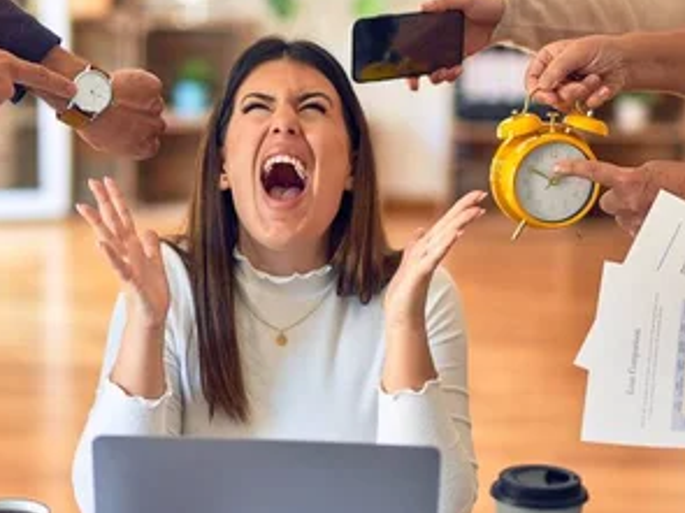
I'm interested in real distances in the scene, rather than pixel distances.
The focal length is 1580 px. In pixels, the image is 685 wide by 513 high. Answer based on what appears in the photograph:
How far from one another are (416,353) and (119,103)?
0.57 metres

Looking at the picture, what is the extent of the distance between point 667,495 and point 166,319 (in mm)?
2660

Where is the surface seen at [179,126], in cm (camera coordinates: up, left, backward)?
(69, 87, -845)

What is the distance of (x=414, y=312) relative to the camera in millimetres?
1816

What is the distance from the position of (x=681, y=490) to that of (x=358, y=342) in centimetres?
245

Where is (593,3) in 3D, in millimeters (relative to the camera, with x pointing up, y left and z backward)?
(393, -388, -2497)

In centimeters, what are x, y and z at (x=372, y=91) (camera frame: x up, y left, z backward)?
(89, -16, -860)

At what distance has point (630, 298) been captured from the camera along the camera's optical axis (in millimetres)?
1627

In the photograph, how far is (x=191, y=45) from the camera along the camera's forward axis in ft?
28.3

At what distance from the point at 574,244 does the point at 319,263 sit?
225 inches

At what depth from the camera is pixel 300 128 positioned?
2.15m

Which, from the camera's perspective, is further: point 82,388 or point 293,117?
point 82,388

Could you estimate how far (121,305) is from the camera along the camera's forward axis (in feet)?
6.20

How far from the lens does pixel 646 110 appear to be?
8535mm

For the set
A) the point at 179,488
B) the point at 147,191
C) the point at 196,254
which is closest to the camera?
the point at 179,488

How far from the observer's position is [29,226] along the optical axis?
8.06 m

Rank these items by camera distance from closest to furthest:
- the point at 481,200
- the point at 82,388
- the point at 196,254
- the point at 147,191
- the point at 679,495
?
the point at 481,200 < the point at 196,254 < the point at 679,495 < the point at 82,388 < the point at 147,191

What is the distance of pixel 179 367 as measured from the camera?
2.04m

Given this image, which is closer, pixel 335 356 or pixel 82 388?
pixel 335 356

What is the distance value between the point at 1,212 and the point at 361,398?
20.8ft

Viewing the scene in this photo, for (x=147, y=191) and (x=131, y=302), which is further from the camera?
(x=147, y=191)

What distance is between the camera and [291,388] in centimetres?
206

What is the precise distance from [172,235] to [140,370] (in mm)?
475
